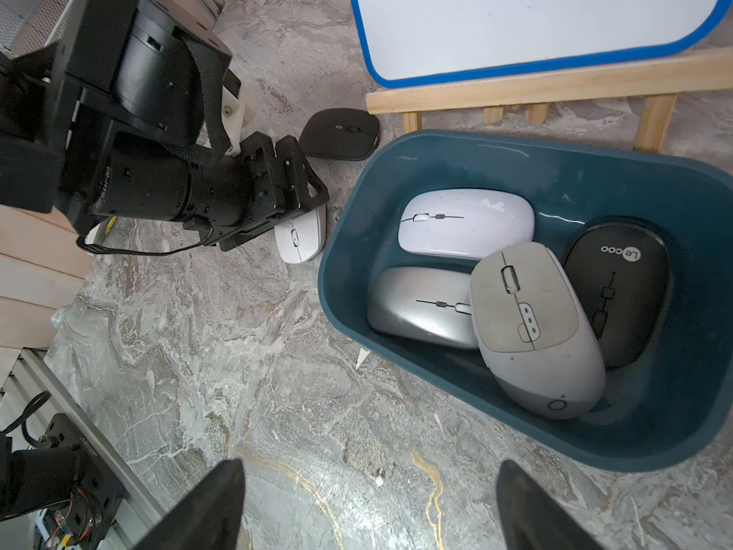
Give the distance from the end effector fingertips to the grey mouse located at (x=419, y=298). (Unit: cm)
18.1
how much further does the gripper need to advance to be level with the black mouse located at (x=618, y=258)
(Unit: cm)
14.0
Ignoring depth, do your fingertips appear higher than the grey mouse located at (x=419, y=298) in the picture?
no
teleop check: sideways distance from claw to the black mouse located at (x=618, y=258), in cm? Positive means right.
16.3
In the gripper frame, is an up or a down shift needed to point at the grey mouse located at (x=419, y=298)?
down
